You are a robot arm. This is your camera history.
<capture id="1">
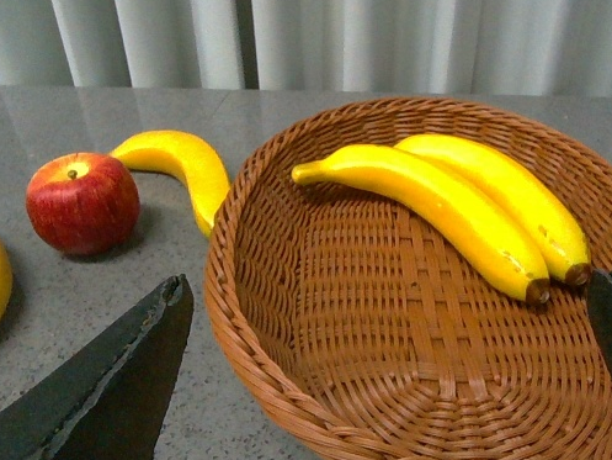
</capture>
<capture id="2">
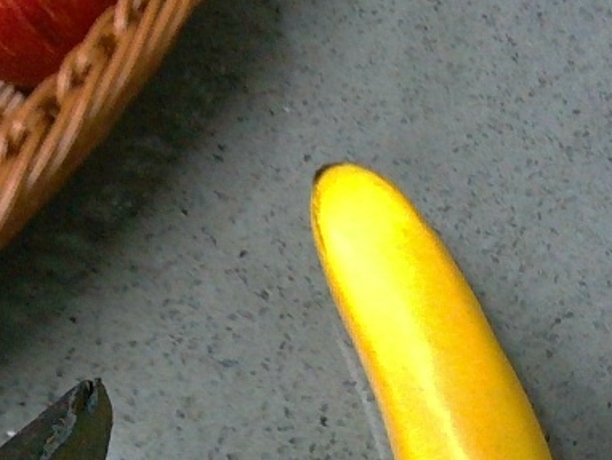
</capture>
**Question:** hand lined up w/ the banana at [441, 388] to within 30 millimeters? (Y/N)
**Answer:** N.

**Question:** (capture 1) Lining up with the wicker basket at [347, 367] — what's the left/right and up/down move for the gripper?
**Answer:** 2 millimeters to the left and 146 millimeters down, roughly.

